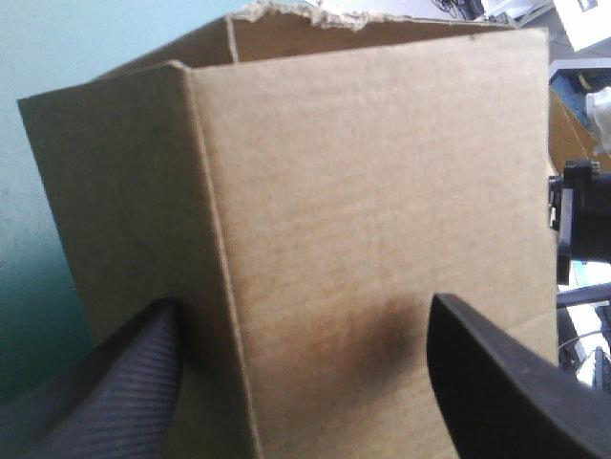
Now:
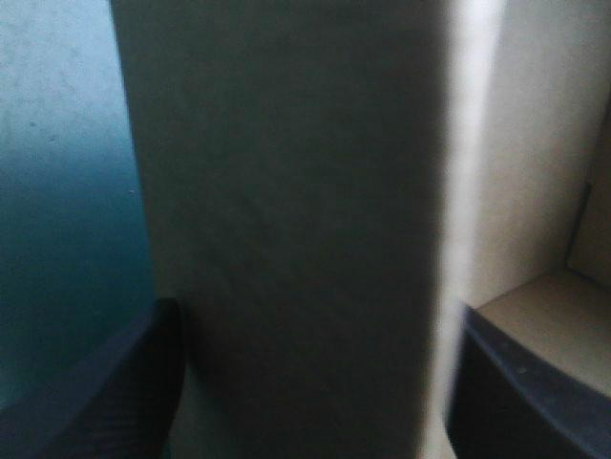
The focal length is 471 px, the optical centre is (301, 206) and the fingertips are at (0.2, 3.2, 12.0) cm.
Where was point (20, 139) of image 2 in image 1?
out of view
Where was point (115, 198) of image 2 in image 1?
[63, 297]
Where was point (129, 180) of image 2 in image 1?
[71, 280]
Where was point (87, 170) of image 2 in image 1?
[34, 282]
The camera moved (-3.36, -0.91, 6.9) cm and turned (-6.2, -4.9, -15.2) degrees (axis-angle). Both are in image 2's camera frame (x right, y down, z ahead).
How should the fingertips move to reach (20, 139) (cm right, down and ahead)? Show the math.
Same point in image 1: out of view, so can't triangulate
Estimated depth ~ 22.7 cm
Right of the camera = (x - centre x) * depth / focal length = (20 - 301) * 22.7 / 471 = -13.5 cm
Down from the camera = (y - centre y) * depth / focal length = (139 - 206) * 22.7 / 471 = -3.2 cm
Offset = (right, down, depth) - fingertips = (-13.5, -3.2, 22.7) - (0.2, 3.2, 12.0) = (-13.7, -6.4, 10.7) cm
Between the fingers? no
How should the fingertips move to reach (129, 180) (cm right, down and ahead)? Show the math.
Same point in image 1: (71, 280)
Lens distortion: small, but the shift is too small to rely on once the turn is undone
Estimated depth ~ 26.3 cm
Right of the camera = (x - centre x) * depth / focal length = (129 - 301) * 26.3 / 471 = -9.6 cm
Down from the camera = (y - centre y) * depth / focal length = (180 - 206) * 26.3 / 471 = -1.5 cm
Offset = (right, down, depth) - fingertips = (-9.6, -1.5, 26.3) - (0.2, 3.2, 12.0) = (-9.8, -4.7, 14.3) cm
Between the fingers? no
